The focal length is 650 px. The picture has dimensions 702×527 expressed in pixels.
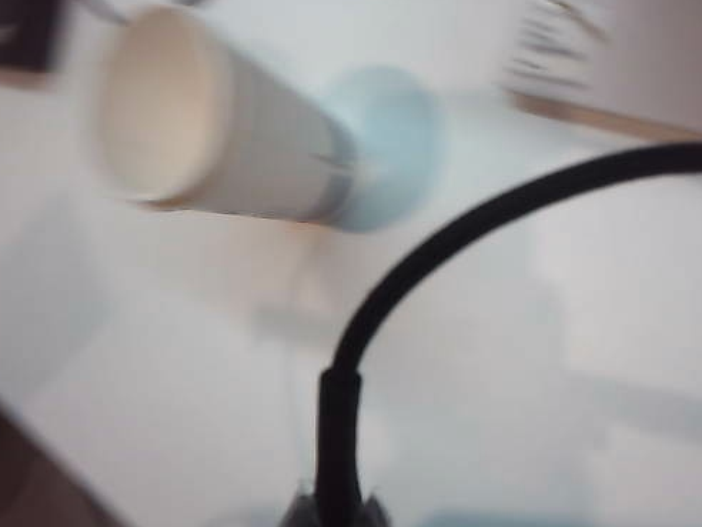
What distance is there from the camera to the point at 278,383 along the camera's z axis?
30.1 centimetres

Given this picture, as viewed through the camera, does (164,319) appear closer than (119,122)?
No

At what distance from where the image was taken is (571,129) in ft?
0.751

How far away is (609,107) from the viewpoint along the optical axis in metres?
0.219

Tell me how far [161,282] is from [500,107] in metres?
0.199

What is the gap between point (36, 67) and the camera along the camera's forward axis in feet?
1.359

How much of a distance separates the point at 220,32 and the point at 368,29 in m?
0.089

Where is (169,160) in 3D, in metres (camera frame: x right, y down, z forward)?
(-0.057, -0.032, 0.208)

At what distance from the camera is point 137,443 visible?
0.352m

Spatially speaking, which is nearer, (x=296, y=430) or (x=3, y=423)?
(x=296, y=430)

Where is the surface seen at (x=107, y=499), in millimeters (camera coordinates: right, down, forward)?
(-130, 126, 362)

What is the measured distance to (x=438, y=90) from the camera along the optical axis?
259mm

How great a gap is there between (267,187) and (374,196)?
0.059 meters

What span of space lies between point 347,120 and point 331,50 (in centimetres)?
3.4

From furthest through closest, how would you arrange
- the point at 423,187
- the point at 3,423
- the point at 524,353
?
1. the point at 3,423
2. the point at 423,187
3. the point at 524,353

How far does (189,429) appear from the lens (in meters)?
0.331

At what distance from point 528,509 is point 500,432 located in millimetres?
28

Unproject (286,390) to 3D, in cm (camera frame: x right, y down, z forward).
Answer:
(-2.9, 5.8, 29.8)

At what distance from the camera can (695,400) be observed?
0.204 meters

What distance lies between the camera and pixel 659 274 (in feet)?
0.693

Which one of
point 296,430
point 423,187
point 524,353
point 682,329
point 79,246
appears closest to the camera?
point 682,329

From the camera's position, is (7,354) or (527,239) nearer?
(527,239)

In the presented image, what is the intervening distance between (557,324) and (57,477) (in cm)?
161.5
